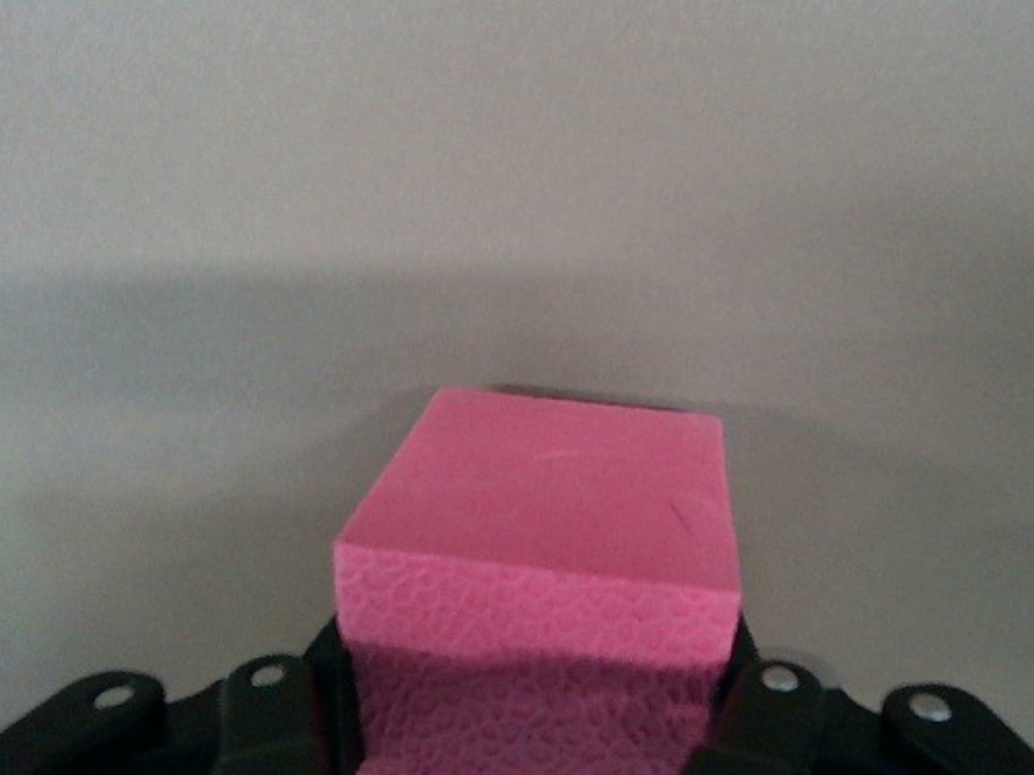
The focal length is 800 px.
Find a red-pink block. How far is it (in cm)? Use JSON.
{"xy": [538, 594], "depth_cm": 11.3}
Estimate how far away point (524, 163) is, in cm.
17.1
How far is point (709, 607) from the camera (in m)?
0.113
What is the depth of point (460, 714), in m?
0.121
